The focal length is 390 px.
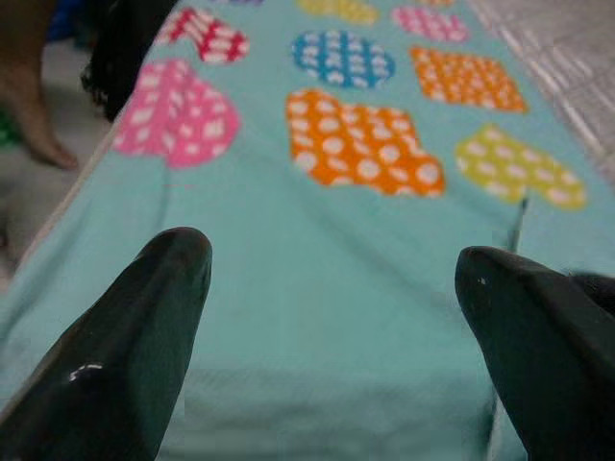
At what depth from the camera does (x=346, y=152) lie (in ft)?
1.12

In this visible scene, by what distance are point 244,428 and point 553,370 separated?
179 millimetres

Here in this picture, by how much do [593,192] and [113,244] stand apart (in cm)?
41.3

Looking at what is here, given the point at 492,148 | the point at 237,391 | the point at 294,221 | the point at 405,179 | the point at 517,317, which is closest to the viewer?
the point at 517,317

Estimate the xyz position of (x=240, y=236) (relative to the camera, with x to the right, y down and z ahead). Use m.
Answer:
(-0.047, 0.005, 0.260)

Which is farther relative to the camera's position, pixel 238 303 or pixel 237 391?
pixel 238 303

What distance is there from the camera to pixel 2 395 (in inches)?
7.37

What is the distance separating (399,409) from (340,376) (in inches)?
1.44

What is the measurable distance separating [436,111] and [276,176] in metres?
0.22

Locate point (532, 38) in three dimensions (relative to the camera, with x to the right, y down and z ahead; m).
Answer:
(0.372, -0.322, 0.660)

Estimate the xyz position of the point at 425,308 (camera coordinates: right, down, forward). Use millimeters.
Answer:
(70, 49, 244)

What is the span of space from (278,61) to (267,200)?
220 millimetres

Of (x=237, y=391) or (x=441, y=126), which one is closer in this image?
(x=237, y=391)

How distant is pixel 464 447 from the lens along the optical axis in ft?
0.69

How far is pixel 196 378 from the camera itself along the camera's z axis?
19.9 centimetres

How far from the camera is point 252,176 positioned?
30.0 centimetres

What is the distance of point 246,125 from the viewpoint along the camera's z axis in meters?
0.34

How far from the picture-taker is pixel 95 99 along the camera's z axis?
0.95m

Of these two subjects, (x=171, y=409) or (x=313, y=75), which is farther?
(x=313, y=75)

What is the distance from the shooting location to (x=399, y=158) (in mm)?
351

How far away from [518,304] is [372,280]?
17.9cm

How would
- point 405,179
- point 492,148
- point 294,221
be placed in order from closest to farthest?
point 294,221 < point 405,179 < point 492,148

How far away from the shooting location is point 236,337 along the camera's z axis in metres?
0.21
